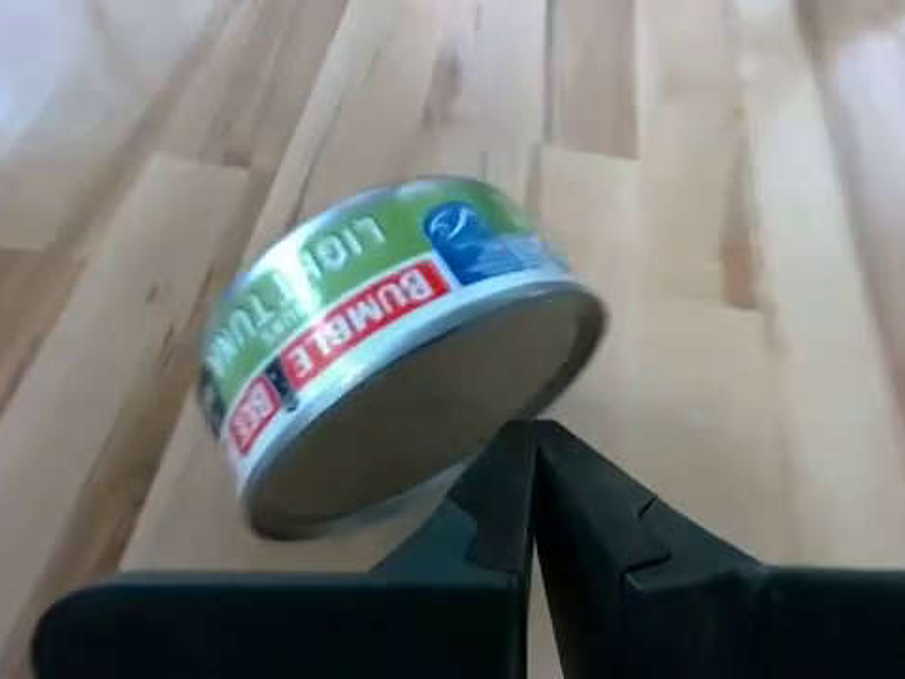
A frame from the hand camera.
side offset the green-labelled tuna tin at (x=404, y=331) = Left: 2.2 cm.
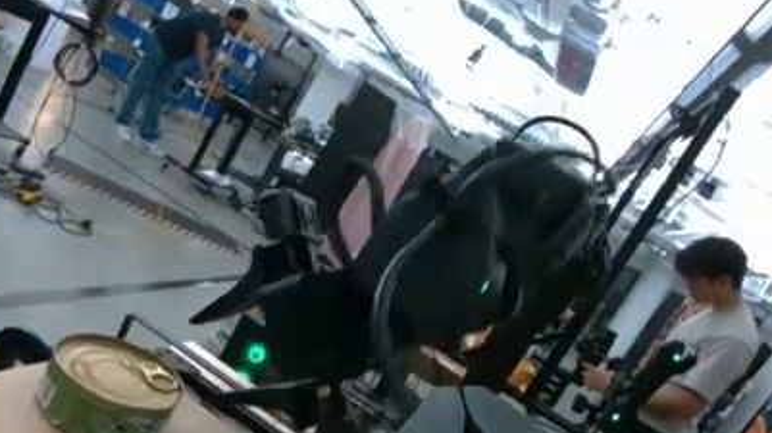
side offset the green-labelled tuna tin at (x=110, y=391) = Left: 19.9 cm.
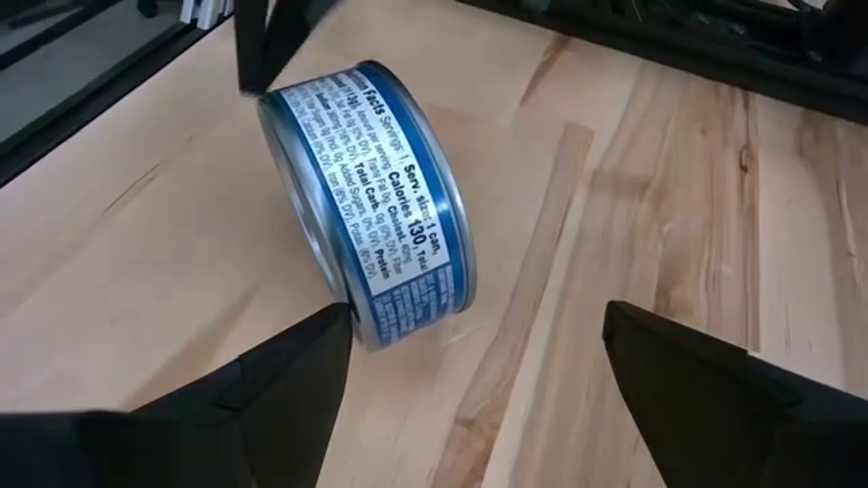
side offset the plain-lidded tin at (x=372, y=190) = Left: 2.8 cm.
